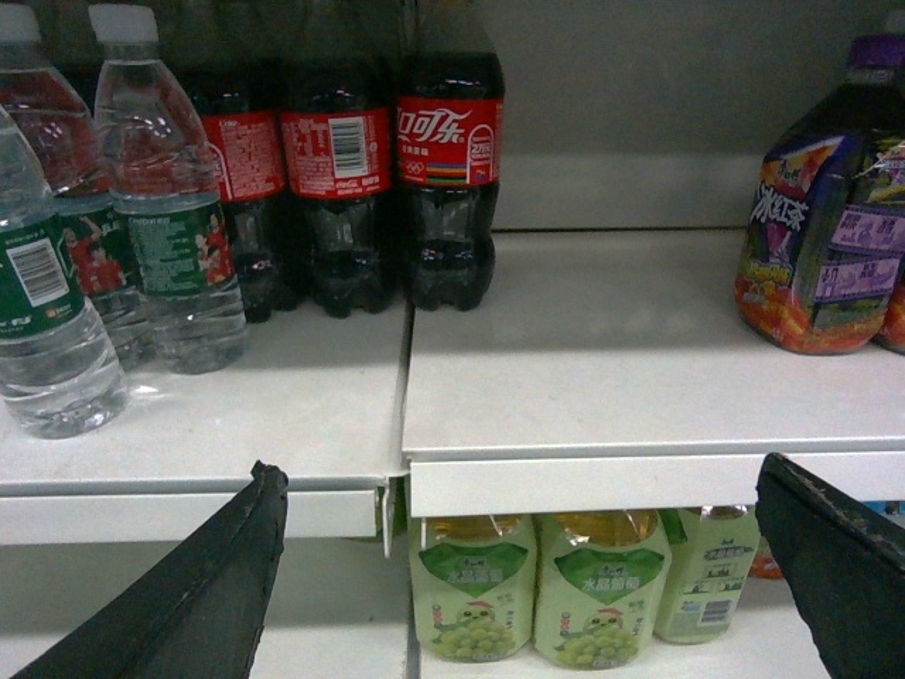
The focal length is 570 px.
Current distance from fingertips to the purple-labelled pack at <827, 225>?
349mm
how much do we shift the wrist sideways to center the fingers on the cola bottles at <446, 176>
left: 27mm
Moving forward 700mm along where it's aimed, does the hand stay short of the cola bottles at <446, 176>?
no
